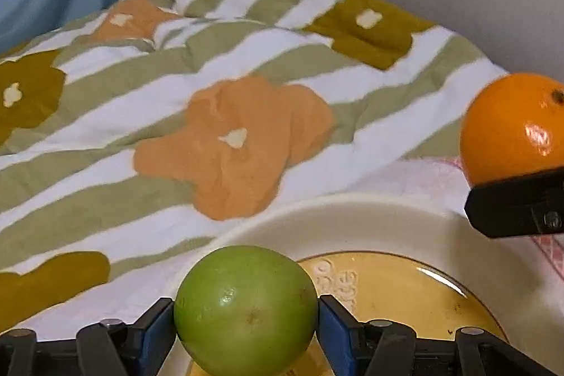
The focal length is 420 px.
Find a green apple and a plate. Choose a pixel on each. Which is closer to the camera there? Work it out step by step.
Green apple: pixel (246, 303), depth ≈ 12.8 cm
Plate: pixel (448, 276), depth ≈ 20.2 cm
Depths: 12.8 < 20.2
Answer: green apple
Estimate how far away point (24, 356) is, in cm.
8.2
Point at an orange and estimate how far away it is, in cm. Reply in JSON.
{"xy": [526, 124], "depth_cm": 11.0}
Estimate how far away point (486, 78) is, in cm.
52.4
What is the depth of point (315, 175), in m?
0.54
